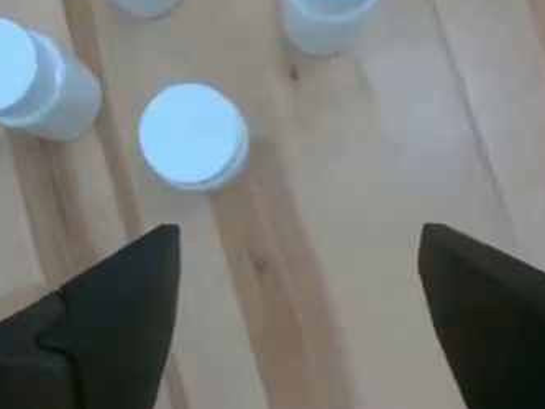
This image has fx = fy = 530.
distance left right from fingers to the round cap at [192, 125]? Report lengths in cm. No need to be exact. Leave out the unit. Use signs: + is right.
-3
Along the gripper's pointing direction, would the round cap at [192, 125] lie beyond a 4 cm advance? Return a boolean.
true
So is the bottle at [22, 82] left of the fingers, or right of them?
left
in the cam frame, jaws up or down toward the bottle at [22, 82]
up
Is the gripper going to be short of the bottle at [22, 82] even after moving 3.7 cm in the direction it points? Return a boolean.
true
